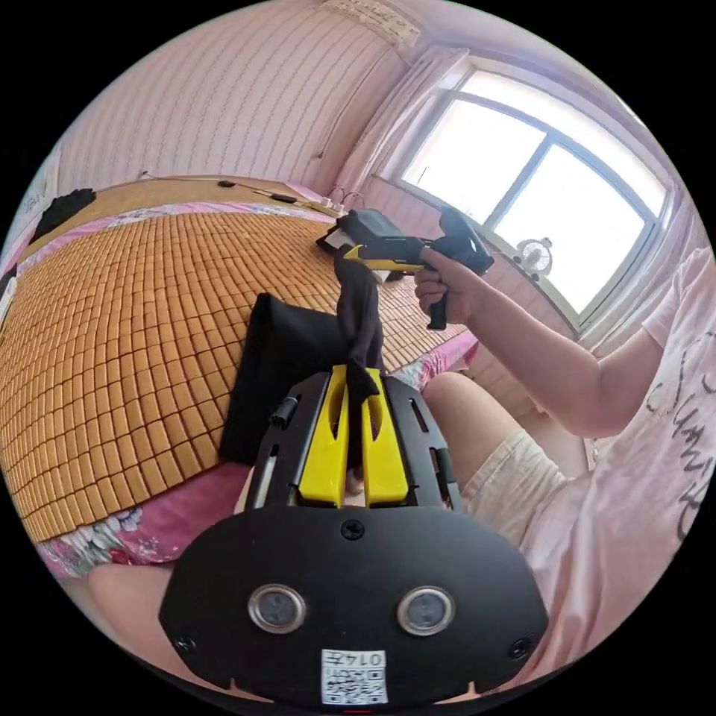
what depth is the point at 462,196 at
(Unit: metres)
That's 1.342 metres.
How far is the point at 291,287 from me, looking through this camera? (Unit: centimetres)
The camera is 45.0 centimetres from the point at 291,287.
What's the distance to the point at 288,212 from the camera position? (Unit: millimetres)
The point at 288,212 sits about 841 millimetres away.
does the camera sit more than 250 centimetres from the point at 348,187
no
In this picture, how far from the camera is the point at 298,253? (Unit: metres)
0.578 metres from the camera.
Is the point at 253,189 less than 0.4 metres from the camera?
no
